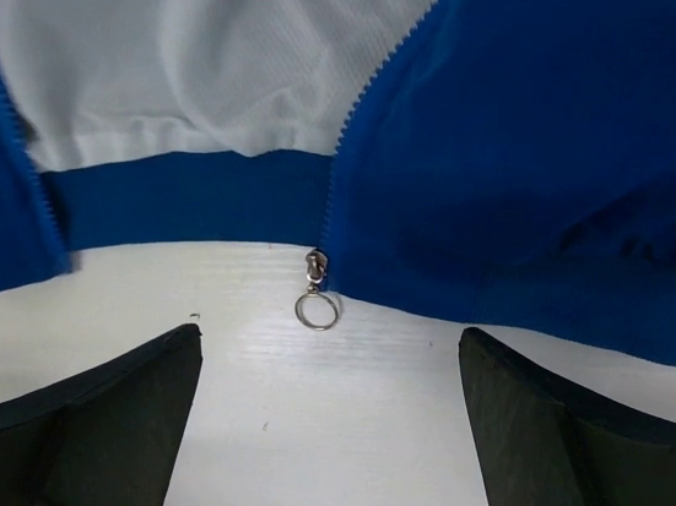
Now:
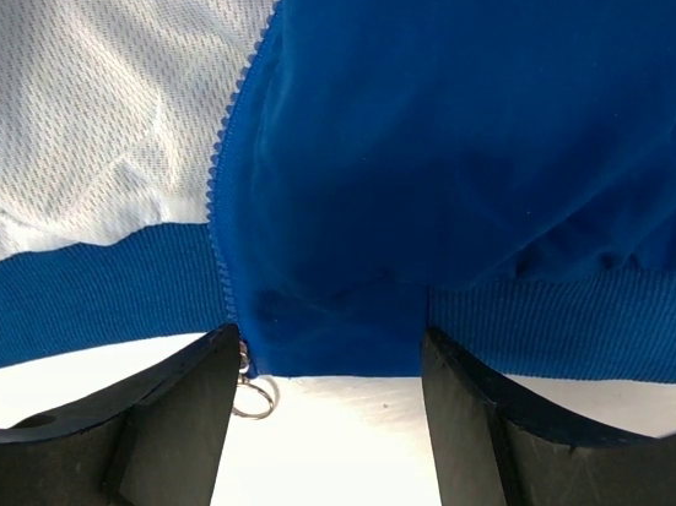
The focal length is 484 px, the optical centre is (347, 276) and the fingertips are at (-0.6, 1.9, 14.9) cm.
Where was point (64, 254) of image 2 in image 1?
[210, 158]
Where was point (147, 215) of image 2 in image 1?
[285, 139]
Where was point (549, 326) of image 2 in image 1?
[577, 297]
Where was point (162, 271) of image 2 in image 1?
[280, 188]
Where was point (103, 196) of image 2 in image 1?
[259, 117]
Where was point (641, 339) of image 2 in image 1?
[640, 319]
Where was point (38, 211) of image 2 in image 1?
[210, 118]
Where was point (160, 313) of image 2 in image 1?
[269, 221]
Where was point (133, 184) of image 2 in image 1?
[284, 112]
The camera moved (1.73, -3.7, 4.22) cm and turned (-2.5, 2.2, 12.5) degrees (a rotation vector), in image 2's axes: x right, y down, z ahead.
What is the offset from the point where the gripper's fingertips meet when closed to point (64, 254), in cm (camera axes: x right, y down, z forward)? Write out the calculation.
In image 1: (210, 158)
Lens distortion: small
Corrected for the turn = (210, 158) rotated by (2.5, -2.2, -12.5) degrees = (163, 169)
Parallax in x = 163 - 64 = 99 px
Pixels from centre = 163 - 347 = -184 px
Depth = (focal length * move right - pixels from centre * move ahead) / parallax = (484 * 1.73 - (-184) * 4.22) / 99 = (837.32 - (-776.48)) / 99 = 1613.8 / 99 = 16.3 cm
Right of the camera = (x - centre x) * depth / focal length = (64 - 347) * 16.3 / 484 = -9.5 cm
Down from the camera = (y - centre y) * depth / focal length = (254 - 276) * 16.3 / 484 = -0.7 cm
From the fingertips = (right, down, depth) - fingertips = (-9.5, -0.7, 16.3) - (-0.6, 1.9, 14.9) = (-8.9, -2.6, 1.4) cm
Between the fingers? no
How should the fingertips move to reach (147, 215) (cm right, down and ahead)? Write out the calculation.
In image 1: (285, 139)
Lens distortion: small
Corrected for the turn = (285, 139) rotated by (2.5, -2.2, -12.5) degrees = (234, 134)
Parallax in x = 234 - 147 = 87 px
Pixels from centre = 234 - 347 = -113 px
Depth = (focal length * move right - pixels from centre * move ahead) / parallax = (484 * 1.73 - (-113) * 4.22) / 87 = (837.32 - (-476.86)) / 87 = 1314.18 / 87 = 15.1 cm
Right of the camera = (x - centre x) * depth / focal length = (147 - 347) * 15.1 / 484 = -6.2 cm
Down from the camera = (y - centre y) * depth / focal length = (215 - 276) * 15.1 / 484 = -1.9 cm
From the fingertips = (right, down, depth) - fingertips = (-6.2, -1.9, 15.1) - (-0.6, 1.9, 14.9) = (-5.6, -3.8, 0.2) cm
Between the fingers? no
